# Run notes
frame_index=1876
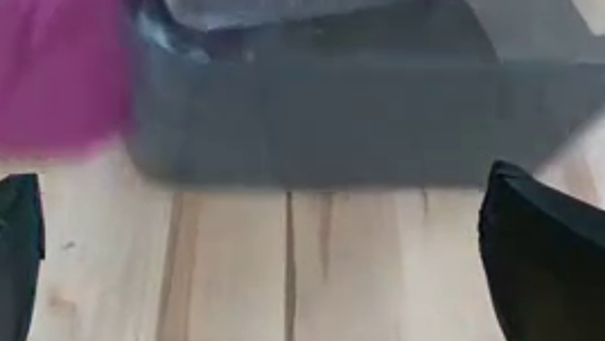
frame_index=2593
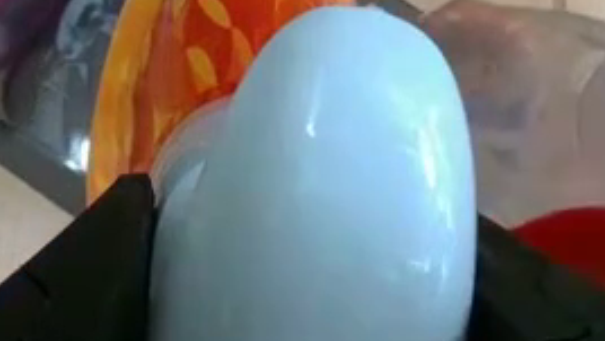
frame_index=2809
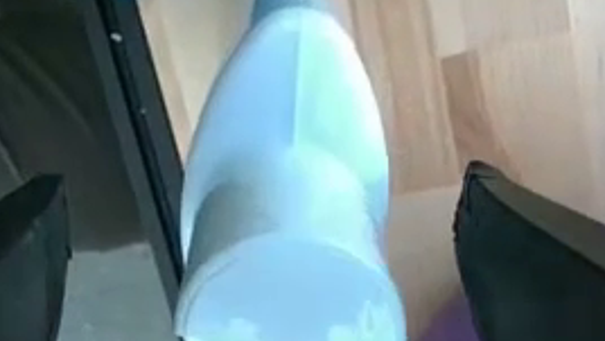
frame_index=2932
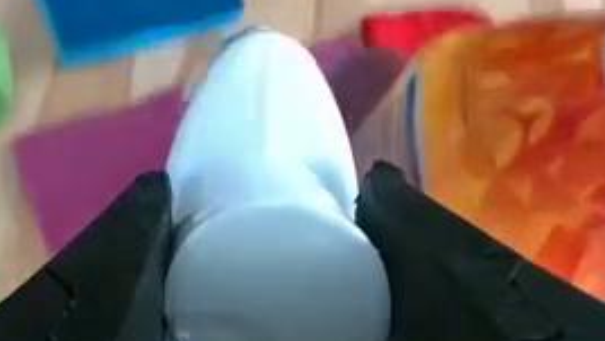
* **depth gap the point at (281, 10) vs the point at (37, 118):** 7.2 cm
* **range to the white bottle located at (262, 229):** 8.5 cm
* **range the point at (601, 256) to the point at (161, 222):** 15.9 cm
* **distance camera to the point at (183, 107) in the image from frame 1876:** 24.0 cm
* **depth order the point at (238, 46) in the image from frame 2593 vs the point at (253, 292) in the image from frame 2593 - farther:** the point at (238, 46) in the image from frame 2593
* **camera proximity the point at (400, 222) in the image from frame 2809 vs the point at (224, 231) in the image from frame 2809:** the point at (224, 231) in the image from frame 2809
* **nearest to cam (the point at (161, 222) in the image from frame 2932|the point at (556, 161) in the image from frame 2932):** the point at (161, 222) in the image from frame 2932
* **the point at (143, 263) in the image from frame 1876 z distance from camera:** 26.2 cm
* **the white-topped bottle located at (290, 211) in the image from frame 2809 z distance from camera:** 9.1 cm
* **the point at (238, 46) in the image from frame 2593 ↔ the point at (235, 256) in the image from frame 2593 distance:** 7.0 cm
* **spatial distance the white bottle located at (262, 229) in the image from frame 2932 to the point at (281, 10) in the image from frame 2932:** 35.4 cm
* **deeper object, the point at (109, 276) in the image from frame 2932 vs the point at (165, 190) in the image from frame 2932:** the point at (165, 190) in the image from frame 2932
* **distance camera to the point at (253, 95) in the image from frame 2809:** 11.6 cm
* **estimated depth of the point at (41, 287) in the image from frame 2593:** 6.9 cm
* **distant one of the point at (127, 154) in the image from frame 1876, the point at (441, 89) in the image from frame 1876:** the point at (127, 154) in the image from frame 1876
